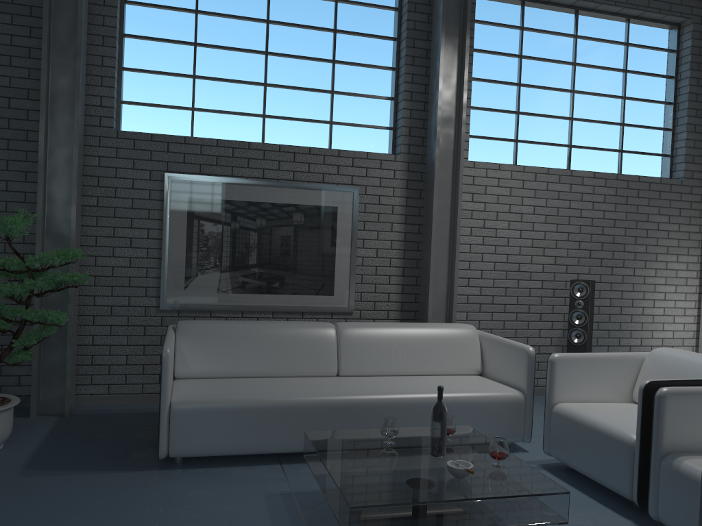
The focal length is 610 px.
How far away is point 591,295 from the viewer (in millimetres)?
4928

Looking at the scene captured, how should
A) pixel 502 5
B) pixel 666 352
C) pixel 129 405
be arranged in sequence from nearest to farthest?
pixel 666 352 < pixel 129 405 < pixel 502 5

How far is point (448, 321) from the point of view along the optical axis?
487 centimetres

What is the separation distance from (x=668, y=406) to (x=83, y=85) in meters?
4.03

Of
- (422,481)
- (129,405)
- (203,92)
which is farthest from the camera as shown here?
(203,92)

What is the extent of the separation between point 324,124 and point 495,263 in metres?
1.86

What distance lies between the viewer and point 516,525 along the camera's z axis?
7.69 ft

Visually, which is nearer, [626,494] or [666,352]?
[626,494]

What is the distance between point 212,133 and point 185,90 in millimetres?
382

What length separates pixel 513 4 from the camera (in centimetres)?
539

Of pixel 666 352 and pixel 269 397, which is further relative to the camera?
pixel 666 352

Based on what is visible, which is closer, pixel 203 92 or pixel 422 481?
pixel 422 481

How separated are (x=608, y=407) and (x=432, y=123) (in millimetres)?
2481

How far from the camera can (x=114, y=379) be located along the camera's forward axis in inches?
175

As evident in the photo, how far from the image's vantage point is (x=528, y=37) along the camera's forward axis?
214 inches

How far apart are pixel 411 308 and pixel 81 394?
2.60 m

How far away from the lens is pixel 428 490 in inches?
92.7

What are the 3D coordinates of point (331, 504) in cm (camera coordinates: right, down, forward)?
(-8, 98, 247)

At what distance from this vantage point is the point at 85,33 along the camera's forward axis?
4.17 meters

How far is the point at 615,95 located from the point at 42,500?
551cm

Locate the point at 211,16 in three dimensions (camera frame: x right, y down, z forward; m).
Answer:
(-1.09, -1.92, 4.73)

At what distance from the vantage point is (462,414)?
12.0 feet

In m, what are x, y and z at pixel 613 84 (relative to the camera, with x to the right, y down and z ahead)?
(2.45, -1.67, 5.68)
